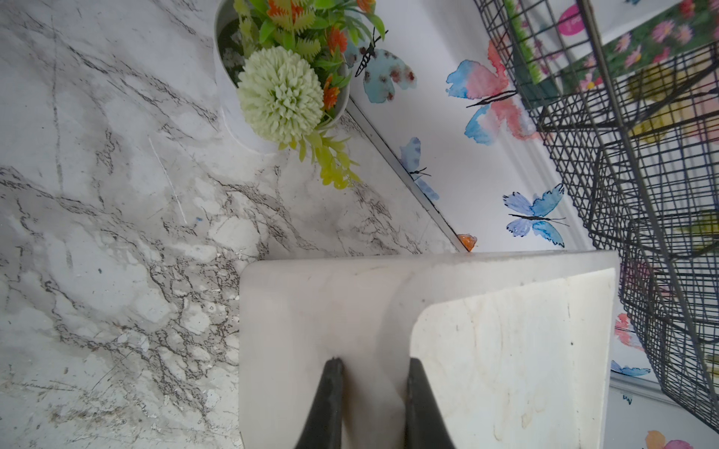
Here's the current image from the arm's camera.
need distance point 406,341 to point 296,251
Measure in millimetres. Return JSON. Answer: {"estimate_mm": 286}
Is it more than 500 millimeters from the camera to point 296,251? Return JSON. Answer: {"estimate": false}
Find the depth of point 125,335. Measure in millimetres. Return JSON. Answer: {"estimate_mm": 243}
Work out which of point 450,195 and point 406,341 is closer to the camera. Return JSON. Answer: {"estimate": "point 406,341"}
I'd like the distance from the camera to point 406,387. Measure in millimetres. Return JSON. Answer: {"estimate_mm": 78}
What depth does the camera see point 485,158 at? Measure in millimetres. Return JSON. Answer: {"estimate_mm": 404}
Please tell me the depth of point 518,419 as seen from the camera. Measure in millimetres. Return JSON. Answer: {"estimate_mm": 204}
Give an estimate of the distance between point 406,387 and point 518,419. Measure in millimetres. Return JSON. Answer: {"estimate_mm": 197}
